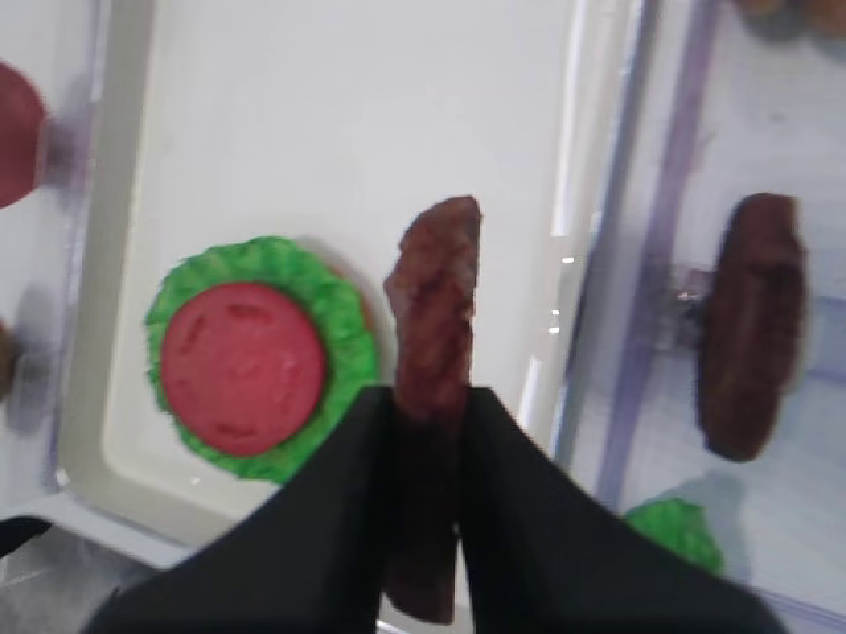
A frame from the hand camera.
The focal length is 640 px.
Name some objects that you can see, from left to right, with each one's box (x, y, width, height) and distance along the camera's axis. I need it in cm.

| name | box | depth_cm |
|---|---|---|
| red tomato slice | [0, 63, 46, 146] | 32.9 |
| white tray | [59, 0, 581, 546] | 31.6 |
| green lettuce leaf | [145, 236, 233, 249] | 29.8 |
| red tomato slice | [161, 283, 164, 173] | 30.2 |
| clear plastic container | [559, 1, 287, 630] | 26.4 |
| green lettuce leaf | [624, 498, 100, 75] | 25.6 |

